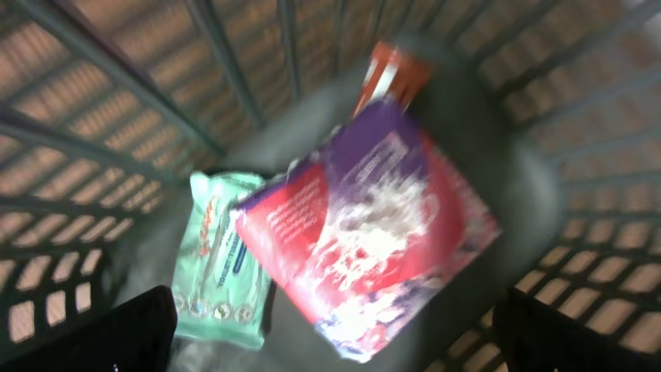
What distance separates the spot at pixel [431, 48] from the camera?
293 millimetres or so.
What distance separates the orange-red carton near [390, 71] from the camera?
283 millimetres or so.
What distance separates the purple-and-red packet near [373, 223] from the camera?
195 millimetres or so.
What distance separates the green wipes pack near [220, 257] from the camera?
232 millimetres or so.
